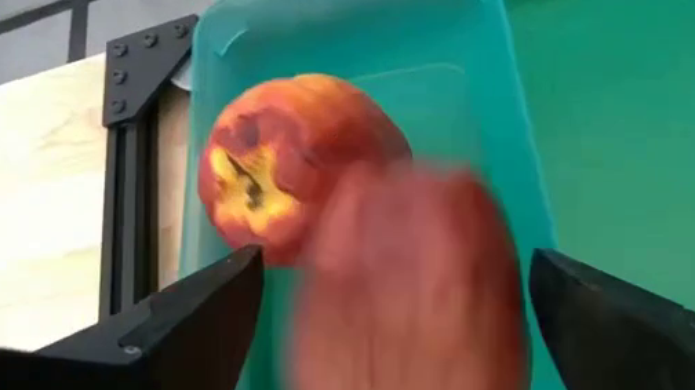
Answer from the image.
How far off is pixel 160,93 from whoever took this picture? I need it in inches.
10.1 in
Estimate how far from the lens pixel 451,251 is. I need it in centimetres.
9.5 cm
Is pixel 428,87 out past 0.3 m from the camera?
No
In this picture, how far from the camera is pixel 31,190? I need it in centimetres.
26.2 cm
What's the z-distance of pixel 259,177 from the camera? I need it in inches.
4.7 in
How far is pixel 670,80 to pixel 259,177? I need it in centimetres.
20.2 cm
